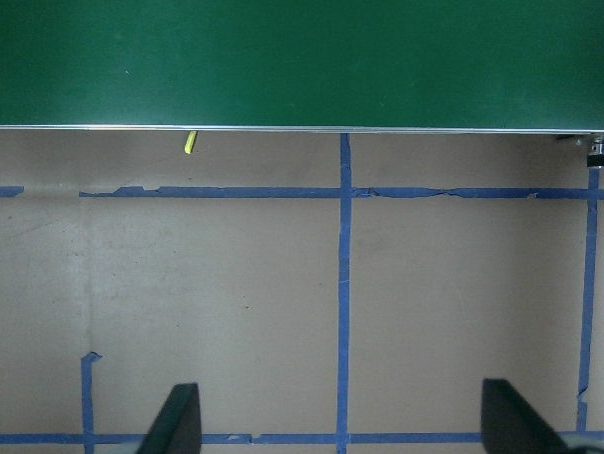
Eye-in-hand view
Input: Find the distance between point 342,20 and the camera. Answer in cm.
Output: 36.1 centimetres
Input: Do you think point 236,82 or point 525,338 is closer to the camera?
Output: point 236,82
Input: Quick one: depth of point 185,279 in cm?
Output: 44.7 centimetres
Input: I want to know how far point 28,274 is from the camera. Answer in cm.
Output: 44.5 centimetres
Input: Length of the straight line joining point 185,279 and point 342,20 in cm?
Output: 27.2 centimetres
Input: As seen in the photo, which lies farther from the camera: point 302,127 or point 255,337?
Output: point 255,337
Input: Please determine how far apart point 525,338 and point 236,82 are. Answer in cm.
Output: 36.5 centimetres
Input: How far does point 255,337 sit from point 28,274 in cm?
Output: 22.6 centimetres
